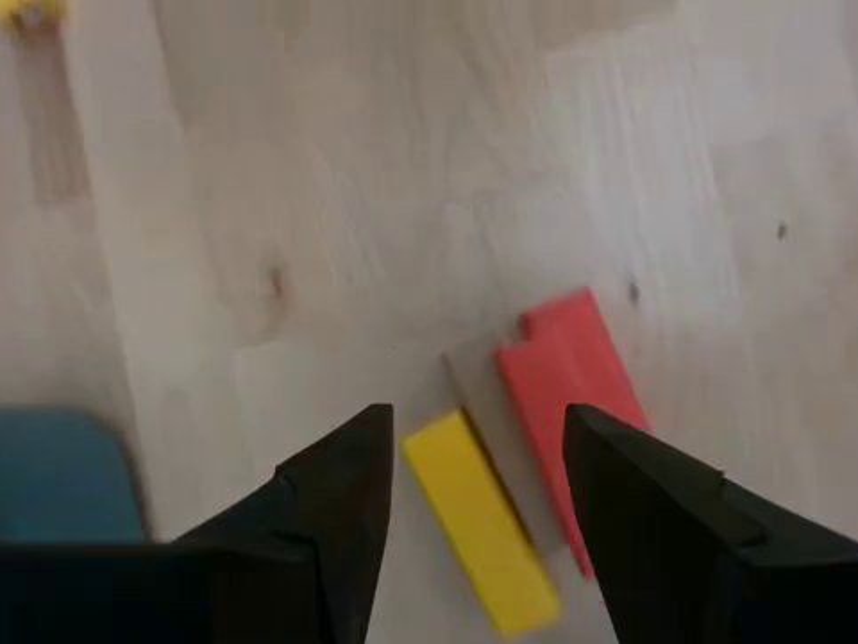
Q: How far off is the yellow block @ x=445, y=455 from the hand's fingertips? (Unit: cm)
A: 8.4 cm
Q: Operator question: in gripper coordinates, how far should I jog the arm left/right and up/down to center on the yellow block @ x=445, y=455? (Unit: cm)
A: left: 0.6 cm, down: 5.0 cm
